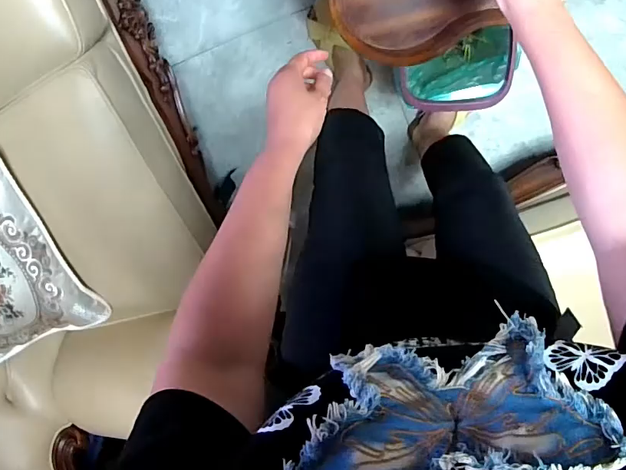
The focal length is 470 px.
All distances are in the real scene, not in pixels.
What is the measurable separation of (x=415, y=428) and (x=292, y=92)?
36.2 cm

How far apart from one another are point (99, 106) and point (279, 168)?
1.533ft

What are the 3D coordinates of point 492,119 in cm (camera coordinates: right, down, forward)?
(48.9, -30.8, 119.1)

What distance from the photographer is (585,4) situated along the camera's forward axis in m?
0.94

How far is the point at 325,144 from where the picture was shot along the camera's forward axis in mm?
852

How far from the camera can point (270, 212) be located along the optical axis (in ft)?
1.41

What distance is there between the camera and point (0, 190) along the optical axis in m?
0.74

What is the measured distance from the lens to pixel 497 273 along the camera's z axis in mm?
625

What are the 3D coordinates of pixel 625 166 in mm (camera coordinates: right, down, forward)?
(230, -44, 291)

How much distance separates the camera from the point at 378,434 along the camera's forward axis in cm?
23.5

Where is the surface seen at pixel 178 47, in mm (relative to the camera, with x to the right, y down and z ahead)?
(-359, -462, 1106)

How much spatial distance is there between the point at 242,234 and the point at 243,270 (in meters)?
0.03

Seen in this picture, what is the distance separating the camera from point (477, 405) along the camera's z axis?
0.24 meters

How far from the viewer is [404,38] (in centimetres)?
57.1

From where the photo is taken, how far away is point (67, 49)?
683 mm
